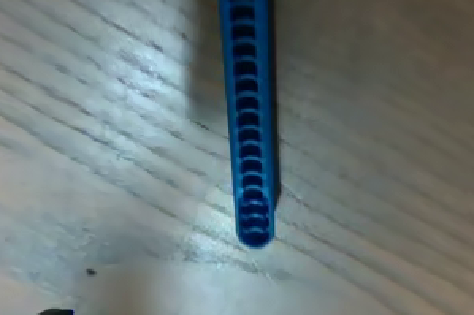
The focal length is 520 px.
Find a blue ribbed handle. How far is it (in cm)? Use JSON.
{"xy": [246, 56], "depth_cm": 12.2}
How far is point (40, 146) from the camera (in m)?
0.146
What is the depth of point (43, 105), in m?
0.139
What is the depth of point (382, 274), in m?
0.162
